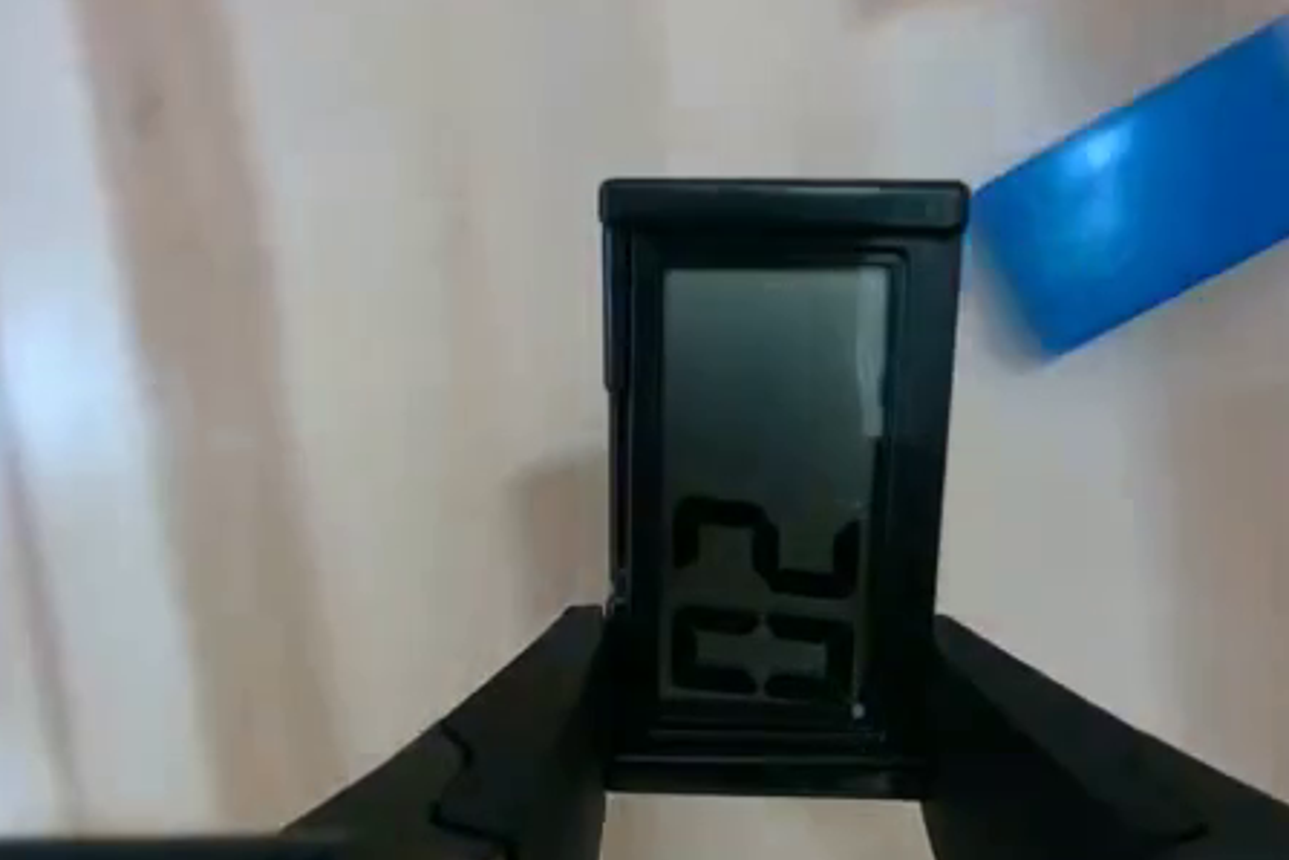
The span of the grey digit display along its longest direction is 44 millimeters.
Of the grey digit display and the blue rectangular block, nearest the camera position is the grey digit display.
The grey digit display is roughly 20 millimeters across.
